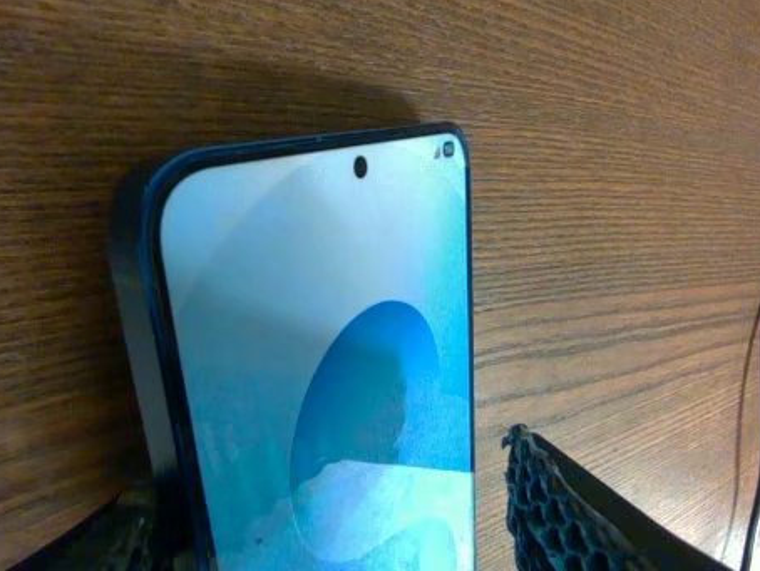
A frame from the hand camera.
Determine the lateral and vertical displacement of the end effector required to align it with the phone at pixel [290, 241] in the gripper's own frame. Answer in m. Just the number. Count left and down as positive.
(0.010, -0.042)
